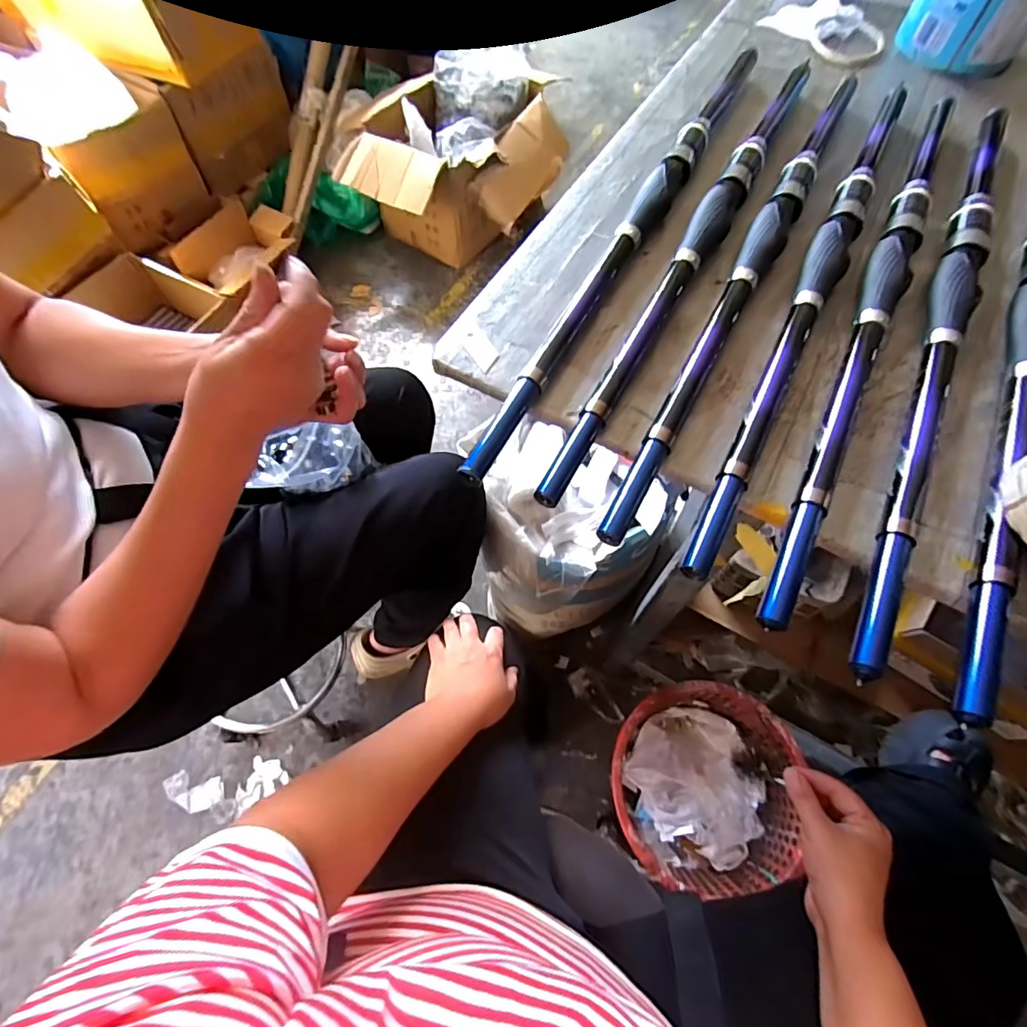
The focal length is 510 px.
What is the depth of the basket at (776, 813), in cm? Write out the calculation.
Endpoints: (705, 679), (705, 899)
True span: about 33.7 cm
Apparent span = 899 - 679 = 220 px
Depth = focal length * true span / apparent span = 510 * 33.7 / 220 = 78.1 cm
